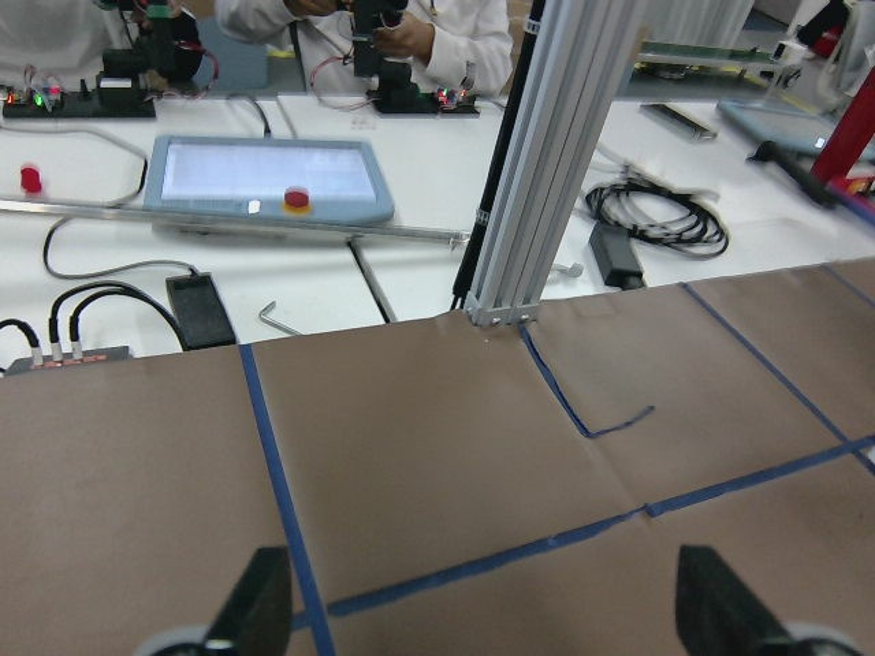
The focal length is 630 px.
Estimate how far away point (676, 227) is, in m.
0.961
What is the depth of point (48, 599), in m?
0.354
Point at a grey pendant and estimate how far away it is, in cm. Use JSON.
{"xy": [268, 175], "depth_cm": 81.9}
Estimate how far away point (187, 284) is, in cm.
63.3
